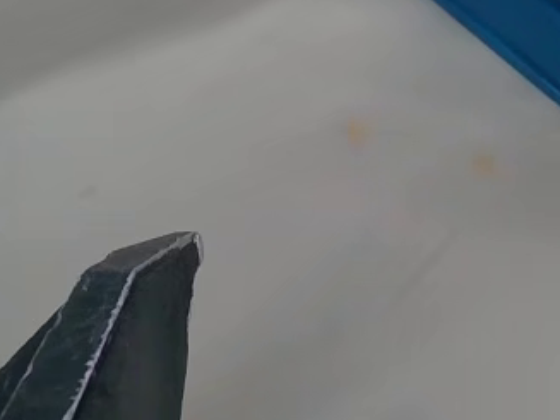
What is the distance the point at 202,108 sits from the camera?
24.4 centimetres

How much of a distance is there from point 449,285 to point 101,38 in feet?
0.522

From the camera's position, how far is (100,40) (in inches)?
10.29

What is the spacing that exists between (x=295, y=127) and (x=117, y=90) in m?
0.066

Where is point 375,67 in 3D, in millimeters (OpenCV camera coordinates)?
(37, -54, 255)

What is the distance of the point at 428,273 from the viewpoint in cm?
21.0

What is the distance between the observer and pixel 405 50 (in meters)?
0.259

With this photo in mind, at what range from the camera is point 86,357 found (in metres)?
0.066

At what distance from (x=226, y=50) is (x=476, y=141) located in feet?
0.328

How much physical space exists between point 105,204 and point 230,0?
101 millimetres

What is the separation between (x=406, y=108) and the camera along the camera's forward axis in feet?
0.802

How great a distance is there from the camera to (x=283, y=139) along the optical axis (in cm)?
23.7

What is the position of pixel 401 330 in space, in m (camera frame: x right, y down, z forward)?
(0.036, 0.036, 0.200)

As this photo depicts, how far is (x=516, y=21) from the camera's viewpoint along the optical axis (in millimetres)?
240

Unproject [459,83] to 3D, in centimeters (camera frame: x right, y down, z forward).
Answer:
(6.9, -4.8, 25.1)

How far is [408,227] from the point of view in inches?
8.64
